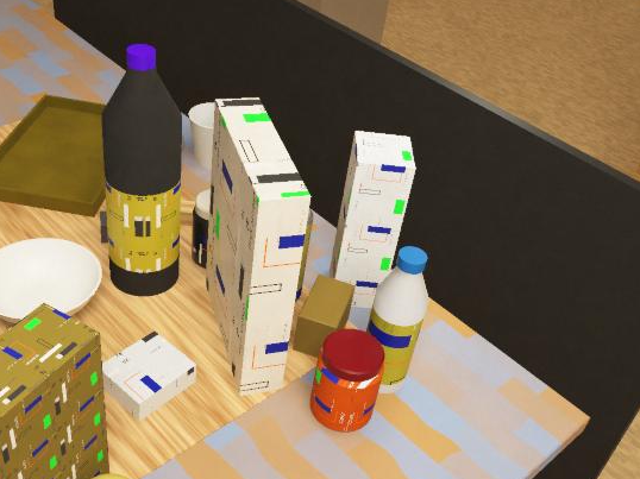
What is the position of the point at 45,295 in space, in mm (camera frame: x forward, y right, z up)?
(908, -336, -69)

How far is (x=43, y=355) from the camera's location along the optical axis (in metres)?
0.578

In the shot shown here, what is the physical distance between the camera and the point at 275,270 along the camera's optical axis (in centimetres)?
72.8

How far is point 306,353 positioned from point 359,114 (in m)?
0.506

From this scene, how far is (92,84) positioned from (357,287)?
69.7cm

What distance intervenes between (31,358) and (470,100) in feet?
2.392

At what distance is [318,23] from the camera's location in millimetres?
1251

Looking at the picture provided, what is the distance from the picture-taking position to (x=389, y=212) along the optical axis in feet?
2.890

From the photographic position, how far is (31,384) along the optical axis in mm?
555

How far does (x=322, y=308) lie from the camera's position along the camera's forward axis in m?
0.875

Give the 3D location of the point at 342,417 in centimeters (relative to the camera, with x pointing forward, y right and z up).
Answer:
(79.3, 2.3, -18.9)

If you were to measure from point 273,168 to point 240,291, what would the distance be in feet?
0.467

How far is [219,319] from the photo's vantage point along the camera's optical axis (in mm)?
900

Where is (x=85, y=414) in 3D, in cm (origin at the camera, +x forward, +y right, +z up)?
(63.6, -20.1, -15.0)

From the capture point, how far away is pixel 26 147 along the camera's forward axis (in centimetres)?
115.4

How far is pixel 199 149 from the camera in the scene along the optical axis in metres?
1.163

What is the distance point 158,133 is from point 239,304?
0.668 ft

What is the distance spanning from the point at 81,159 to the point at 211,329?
16.20 inches
